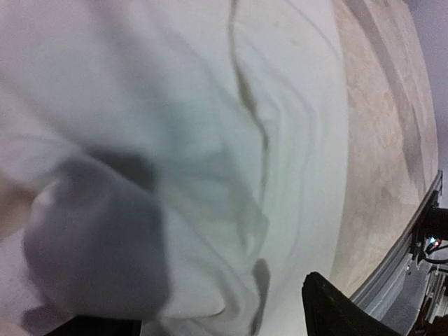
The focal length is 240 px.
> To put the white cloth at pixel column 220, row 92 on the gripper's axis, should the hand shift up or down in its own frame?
up
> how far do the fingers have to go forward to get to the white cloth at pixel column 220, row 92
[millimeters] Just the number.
60
